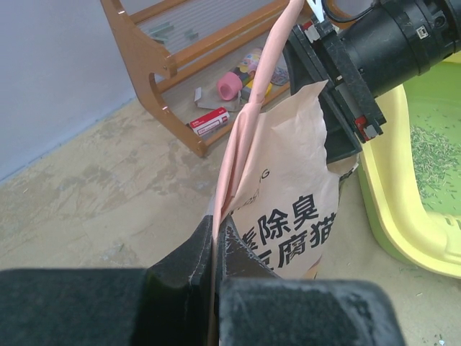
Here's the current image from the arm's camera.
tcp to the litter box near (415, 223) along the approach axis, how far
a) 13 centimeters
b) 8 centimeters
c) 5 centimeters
b
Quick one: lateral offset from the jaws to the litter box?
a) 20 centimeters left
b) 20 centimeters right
b
